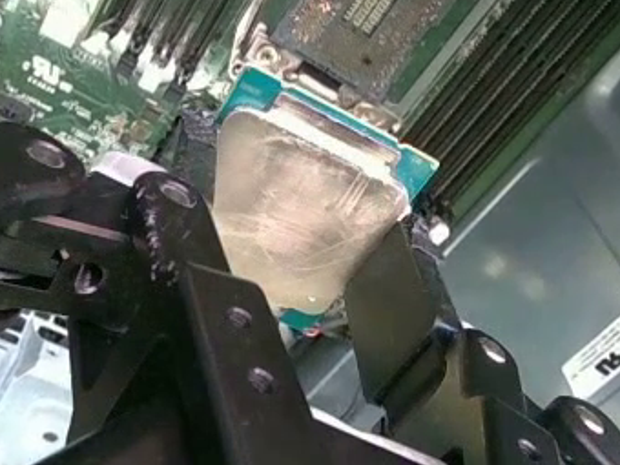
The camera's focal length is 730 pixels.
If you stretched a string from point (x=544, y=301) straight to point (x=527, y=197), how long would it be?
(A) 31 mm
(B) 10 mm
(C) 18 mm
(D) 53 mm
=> D
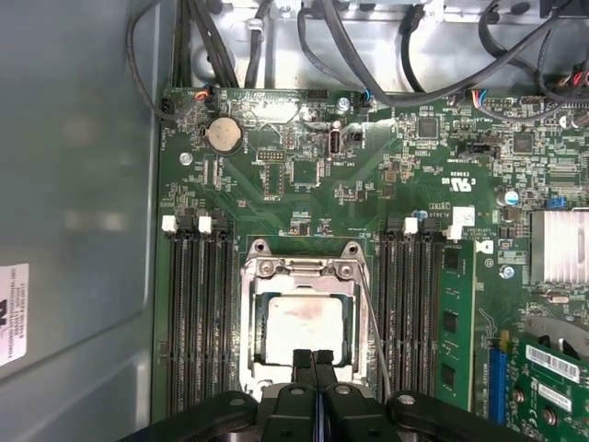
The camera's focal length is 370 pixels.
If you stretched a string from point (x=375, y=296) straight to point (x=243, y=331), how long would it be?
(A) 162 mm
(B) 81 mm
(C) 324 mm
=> B
